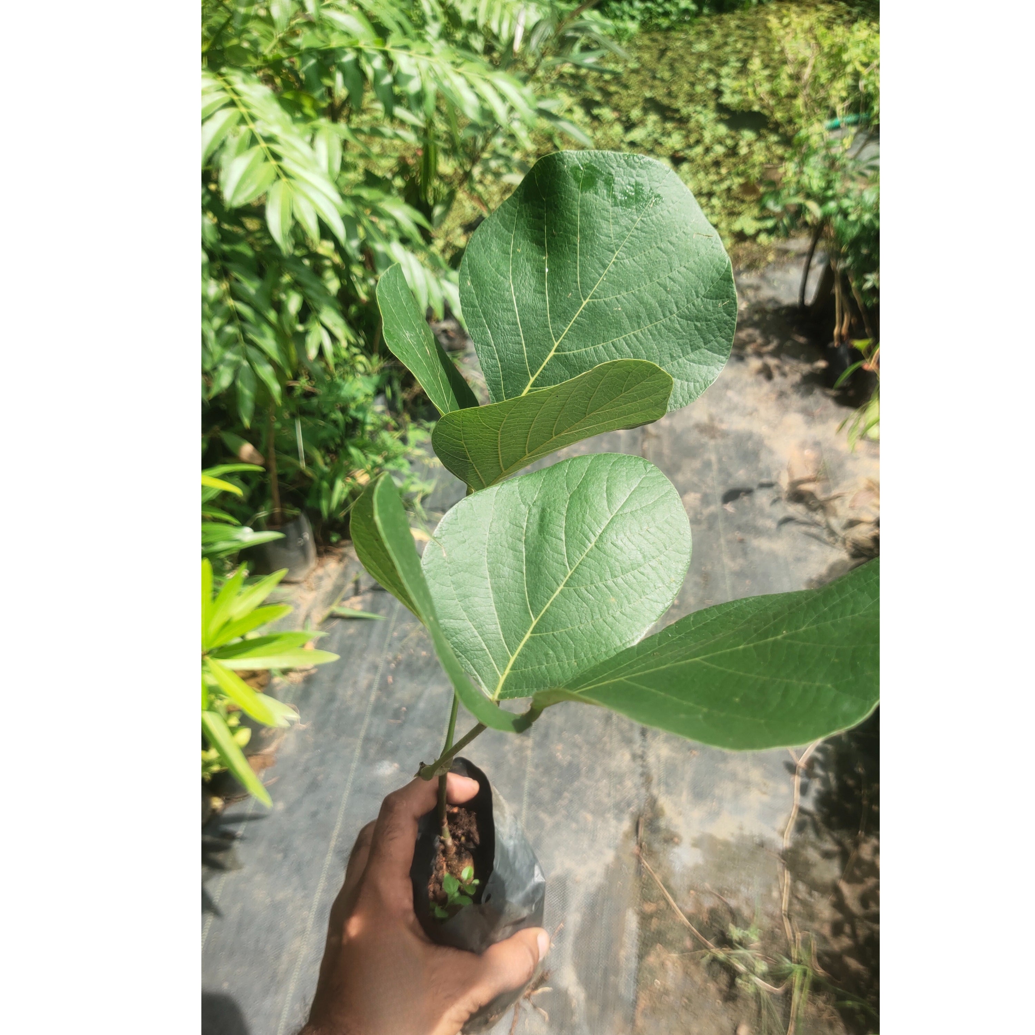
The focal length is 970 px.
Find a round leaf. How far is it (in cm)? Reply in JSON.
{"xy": [556, 569], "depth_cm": 45.9}
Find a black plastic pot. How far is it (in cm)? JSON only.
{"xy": [287, 552], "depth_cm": 175.2}
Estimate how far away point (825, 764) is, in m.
1.645
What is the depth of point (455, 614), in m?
0.460
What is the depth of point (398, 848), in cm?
78.7
